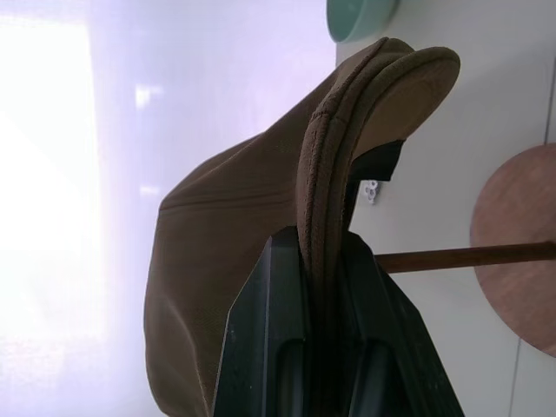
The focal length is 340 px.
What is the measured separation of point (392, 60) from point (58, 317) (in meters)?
0.84

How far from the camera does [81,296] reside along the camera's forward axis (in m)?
0.71

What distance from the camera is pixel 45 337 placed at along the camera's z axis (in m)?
0.72

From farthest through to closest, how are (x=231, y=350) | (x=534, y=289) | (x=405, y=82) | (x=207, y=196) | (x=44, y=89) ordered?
(x=44, y=89) → (x=534, y=289) → (x=207, y=196) → (x=405, y=82) → (x=231, y=350)

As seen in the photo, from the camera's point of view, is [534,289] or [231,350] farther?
[534,289]

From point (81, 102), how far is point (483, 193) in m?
0.66

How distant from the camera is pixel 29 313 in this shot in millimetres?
701

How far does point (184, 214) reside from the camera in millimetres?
157

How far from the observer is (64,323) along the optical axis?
2.363 feet

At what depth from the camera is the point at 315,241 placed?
7.2 cm

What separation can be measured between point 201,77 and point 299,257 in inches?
25.20

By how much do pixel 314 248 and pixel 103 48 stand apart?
2.262 feet

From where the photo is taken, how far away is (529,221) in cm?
25.8

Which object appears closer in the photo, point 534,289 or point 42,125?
point 534,289

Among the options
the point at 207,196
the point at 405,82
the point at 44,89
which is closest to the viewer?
the point at 405,82

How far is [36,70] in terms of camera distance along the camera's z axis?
0.59m

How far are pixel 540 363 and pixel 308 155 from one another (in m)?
0.30

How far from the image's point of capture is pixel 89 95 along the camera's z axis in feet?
2.05

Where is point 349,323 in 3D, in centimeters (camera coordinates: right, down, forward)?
(1.3, 2.1, 6.2)

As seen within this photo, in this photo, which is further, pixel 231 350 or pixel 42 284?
pixel 42 284

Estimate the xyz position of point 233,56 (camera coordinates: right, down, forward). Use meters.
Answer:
(-0.083, -0.287, 0.643)

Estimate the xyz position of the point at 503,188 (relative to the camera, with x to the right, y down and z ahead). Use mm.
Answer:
(188, -17, 284)
